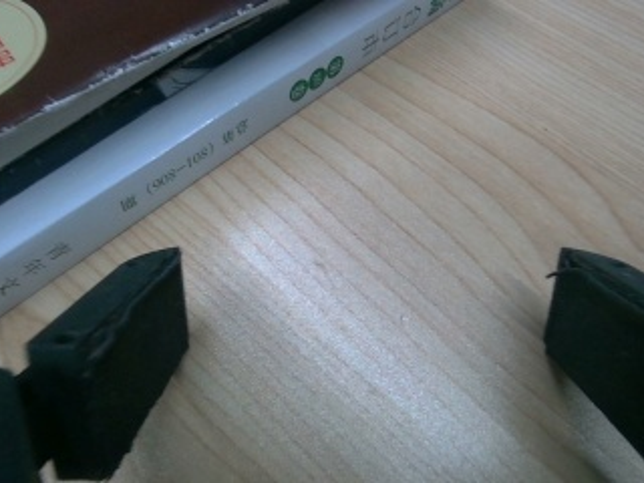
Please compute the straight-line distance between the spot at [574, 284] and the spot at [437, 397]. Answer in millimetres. It's about 39 millimetres.
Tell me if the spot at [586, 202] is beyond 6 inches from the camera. No.
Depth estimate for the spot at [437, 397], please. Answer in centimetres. I'd say 9.7 centimetres.
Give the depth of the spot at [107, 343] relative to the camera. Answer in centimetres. It's 6.2 centimetres away.
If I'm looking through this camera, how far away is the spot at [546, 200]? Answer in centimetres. About 11.9 centimetres from the camera.
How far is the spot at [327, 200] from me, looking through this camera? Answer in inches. It's about 4.7 inches away.
